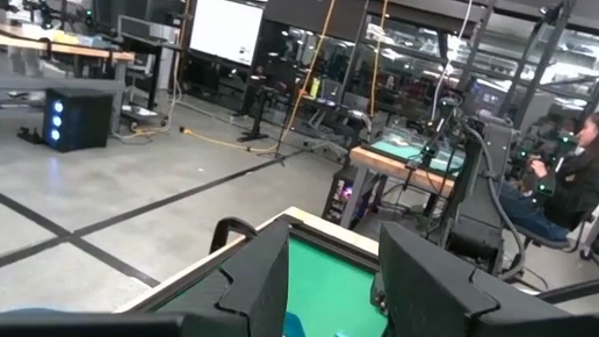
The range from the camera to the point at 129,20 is 3.319 m.
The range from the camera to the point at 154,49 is 3.614 m.
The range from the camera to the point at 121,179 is 2.753 m.
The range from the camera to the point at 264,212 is 2.896 m.
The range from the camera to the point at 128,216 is 2.301 m.
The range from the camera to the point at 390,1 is 4.403 m.
